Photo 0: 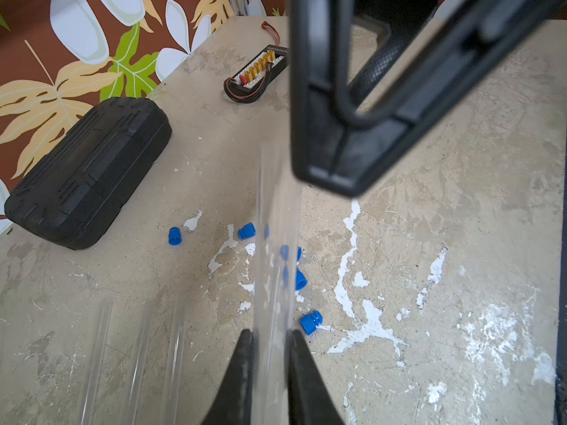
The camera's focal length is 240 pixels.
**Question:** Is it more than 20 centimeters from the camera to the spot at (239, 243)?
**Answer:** yes

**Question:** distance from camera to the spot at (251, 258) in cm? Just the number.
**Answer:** 28.6

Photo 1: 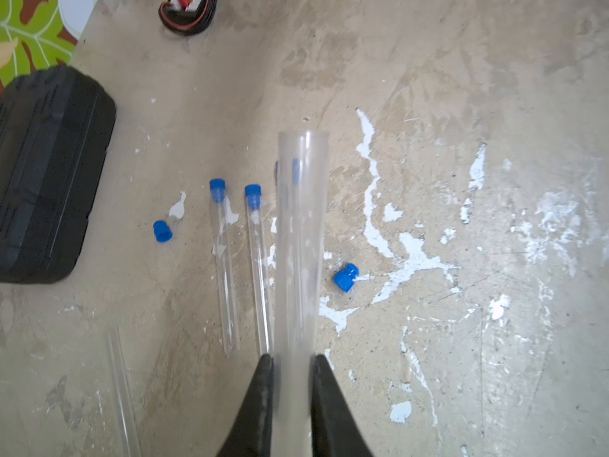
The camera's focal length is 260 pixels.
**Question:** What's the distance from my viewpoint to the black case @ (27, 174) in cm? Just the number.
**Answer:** 25.8

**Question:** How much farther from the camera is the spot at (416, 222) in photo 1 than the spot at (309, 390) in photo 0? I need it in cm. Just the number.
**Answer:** 15.9

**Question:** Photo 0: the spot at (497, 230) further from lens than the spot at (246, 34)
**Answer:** no

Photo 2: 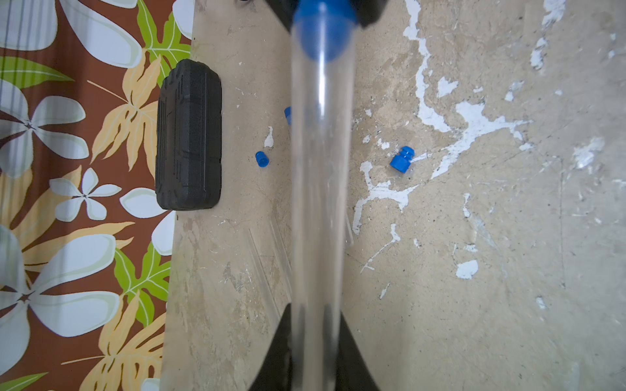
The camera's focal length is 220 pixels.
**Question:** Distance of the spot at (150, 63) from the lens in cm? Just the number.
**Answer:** 48.8

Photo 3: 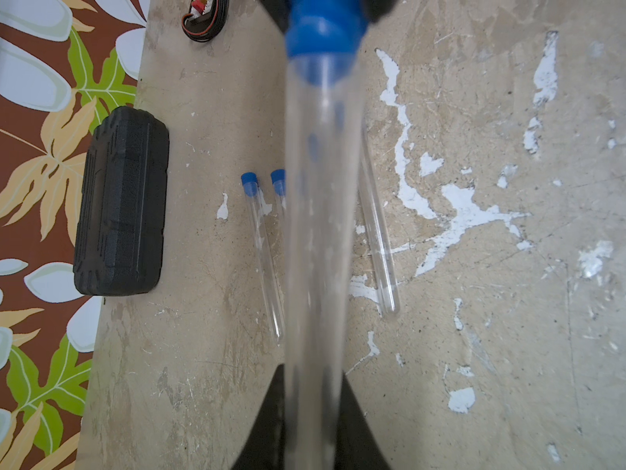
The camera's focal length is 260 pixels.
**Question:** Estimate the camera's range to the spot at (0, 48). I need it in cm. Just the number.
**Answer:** 38.1

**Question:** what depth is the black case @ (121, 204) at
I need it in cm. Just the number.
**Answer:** 33.4

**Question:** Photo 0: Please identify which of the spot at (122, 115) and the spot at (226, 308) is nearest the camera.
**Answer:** spot at (226, 308)

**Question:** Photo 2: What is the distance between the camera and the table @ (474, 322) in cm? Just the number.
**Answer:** 16.7

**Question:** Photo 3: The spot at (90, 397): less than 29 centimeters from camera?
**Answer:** no

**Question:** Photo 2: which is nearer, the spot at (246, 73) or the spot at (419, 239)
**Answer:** spot at (419, 239)

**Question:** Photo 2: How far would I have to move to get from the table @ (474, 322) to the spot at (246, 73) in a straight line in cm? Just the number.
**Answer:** 42.1

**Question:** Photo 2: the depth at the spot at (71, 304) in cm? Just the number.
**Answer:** 42.0

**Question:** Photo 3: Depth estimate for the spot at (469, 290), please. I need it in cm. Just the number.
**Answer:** 16.5

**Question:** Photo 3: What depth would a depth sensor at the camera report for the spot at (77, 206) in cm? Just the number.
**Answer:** 46.1

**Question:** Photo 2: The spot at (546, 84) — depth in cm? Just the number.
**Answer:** 15.0

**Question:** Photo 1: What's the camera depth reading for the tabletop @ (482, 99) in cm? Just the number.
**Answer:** 23.5

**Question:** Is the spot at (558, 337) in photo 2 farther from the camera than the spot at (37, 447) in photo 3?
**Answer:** no

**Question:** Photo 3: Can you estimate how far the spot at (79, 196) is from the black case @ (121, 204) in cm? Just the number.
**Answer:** 21.8

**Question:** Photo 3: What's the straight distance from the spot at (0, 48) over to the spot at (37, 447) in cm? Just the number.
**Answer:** 59.2

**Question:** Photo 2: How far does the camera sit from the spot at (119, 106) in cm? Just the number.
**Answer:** 45.3

